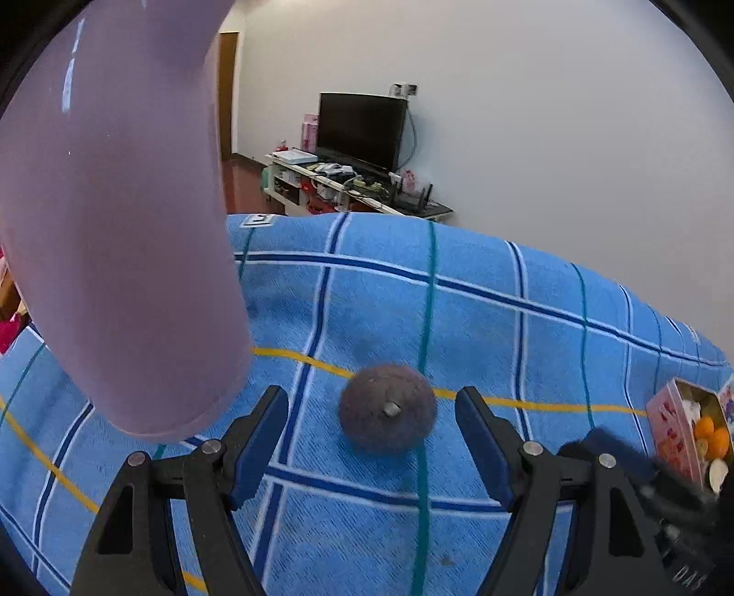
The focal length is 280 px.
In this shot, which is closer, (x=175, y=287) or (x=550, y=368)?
(x=175, y=287)

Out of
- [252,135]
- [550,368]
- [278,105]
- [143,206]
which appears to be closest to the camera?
[143,206]

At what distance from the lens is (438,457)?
14.6 cm

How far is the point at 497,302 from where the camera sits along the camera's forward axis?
0.202m

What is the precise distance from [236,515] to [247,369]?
3.68 inches

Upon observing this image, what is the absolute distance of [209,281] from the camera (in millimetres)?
119

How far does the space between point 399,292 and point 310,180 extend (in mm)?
1789

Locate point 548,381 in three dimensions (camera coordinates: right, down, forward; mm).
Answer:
(142, 52, 188)

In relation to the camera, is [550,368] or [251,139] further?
[251,139]

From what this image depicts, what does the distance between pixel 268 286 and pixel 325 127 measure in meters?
1.943

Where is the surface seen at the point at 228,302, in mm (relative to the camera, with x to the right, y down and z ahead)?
(-78, -8, 142)

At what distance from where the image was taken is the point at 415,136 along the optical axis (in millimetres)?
1367

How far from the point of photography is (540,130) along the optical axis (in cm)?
87.7

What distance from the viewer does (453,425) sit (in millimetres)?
165

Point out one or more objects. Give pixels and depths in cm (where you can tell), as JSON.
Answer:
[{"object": "blue checked cloth", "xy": [505, 321], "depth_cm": 19.9}, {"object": "tall lilac cup", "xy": [115, 229]}, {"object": "dark purple-brown round fruit", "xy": [388, 411], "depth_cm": 10.8}, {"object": "pink tin", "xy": [675, 431]}]

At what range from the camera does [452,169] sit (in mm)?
1307

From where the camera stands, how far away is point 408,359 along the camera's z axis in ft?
0.621

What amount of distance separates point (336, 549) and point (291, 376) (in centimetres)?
10.7
